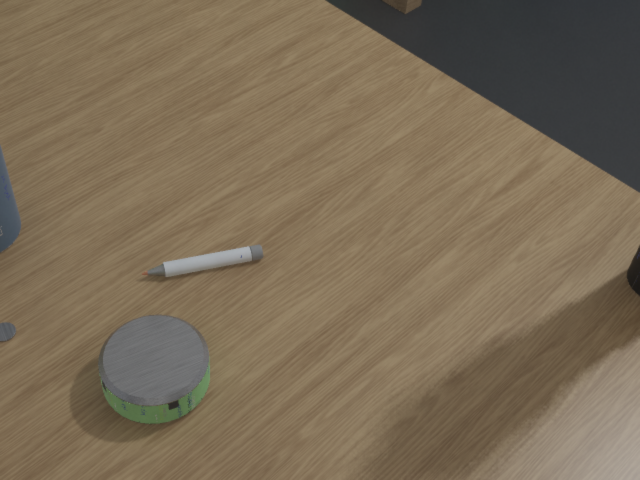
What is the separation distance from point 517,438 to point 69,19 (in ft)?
2.260

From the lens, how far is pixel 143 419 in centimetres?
69.4

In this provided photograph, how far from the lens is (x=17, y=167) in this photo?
2.891 ft

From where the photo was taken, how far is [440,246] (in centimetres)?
84.5

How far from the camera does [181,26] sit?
1.050 meters

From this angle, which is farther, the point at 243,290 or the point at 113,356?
the point at 243,290

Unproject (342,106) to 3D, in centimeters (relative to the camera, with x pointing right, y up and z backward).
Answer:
(2.4, 14.3, -97.2)

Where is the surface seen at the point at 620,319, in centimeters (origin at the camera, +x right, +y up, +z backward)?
(26.4, -7.0, -80.0)

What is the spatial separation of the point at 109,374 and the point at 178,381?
2.07 inches

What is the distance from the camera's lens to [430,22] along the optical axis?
2399 mm

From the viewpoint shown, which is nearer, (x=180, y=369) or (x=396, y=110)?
(x=180, y=369)

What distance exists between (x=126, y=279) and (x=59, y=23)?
1.293 ft

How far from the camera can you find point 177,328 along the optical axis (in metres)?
0.722

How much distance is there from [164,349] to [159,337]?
0.041 ft

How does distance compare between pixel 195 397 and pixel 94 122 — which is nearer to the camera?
pixel 195 397

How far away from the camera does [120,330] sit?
0.718 meters

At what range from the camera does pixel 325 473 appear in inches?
26.93

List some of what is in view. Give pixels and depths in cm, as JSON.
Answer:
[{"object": "can", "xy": [154, 369], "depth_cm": 69.5}]
